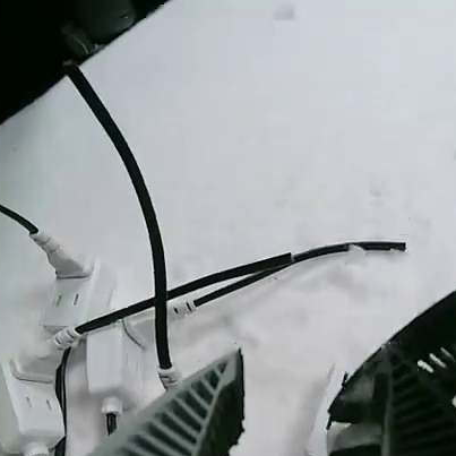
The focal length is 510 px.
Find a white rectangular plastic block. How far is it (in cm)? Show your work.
Position in the image: (80, 299)
Opposite edges: (43, 312), (114, 280)
Span in the image = sqrt((114 - 43)^2 + (312 - 280)^2) = 78 px
Real span ≈ 4.2 cm
Depth = focal length * real span / span in the image = 510 * 4.2 / 78 = 27.5 cm
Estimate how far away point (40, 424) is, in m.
0.25
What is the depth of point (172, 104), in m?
0.35
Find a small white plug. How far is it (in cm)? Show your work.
Position in the image: (115, 356)
Opposite edges: (114, 324), (114, 413)
Span in the image = 413 - 324 = 89 px
Real span ≈ 4.4 cm
Depth = focal length * real span / span in the image = 510 * 4.4 / 89 = 25.2 cm
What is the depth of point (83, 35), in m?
0.44
